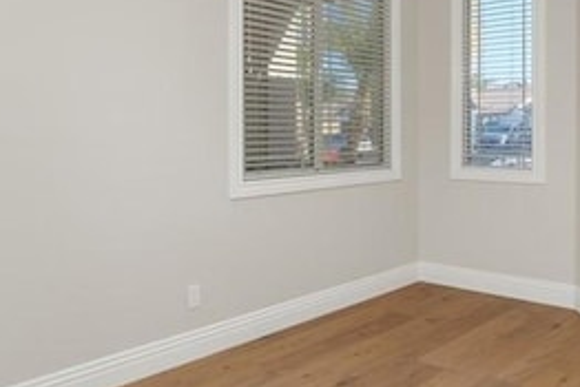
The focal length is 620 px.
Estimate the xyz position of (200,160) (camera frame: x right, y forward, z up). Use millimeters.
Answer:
(-461, 3372, 193)

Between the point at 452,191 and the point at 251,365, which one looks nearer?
the point at 251,365

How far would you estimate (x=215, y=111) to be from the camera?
134 inches

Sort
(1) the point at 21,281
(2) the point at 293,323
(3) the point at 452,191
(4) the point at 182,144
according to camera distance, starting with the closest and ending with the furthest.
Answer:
(1) the point at 21,281 → (4) the point at 182,144 → (2) the point at 293,323 → (3) the point at 452,191

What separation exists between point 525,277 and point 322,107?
188 cm

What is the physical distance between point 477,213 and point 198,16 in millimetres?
2530

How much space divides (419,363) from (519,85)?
84.0 inches

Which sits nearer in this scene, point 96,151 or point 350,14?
point 96,151

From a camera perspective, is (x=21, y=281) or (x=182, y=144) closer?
(x=21, y=281)

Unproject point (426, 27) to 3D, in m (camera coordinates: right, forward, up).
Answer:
(1.09, 4.66, 1.32)

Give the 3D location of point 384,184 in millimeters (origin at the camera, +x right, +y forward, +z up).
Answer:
(718, 4559, 80)

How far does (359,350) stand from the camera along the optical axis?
11.5 ft

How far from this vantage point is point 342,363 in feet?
10.9

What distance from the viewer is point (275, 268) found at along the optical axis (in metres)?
3.83

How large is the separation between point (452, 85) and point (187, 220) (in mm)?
2338

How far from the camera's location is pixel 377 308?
4266mm

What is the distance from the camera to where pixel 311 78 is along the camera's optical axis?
158 inches

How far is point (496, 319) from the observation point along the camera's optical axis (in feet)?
12.9

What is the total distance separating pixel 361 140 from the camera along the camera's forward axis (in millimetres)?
4456

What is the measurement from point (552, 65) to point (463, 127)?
82 cm

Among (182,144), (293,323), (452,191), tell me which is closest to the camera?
(182,144)

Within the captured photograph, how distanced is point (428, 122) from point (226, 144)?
6.34 feet

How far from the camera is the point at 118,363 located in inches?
124
